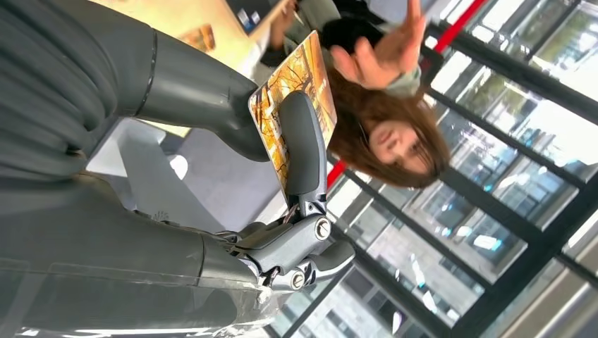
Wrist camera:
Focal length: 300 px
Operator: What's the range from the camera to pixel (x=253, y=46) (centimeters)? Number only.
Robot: 68.2
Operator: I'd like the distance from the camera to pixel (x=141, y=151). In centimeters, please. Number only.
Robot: 138.3
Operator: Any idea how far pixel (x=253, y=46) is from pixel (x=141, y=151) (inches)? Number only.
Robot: 37.5
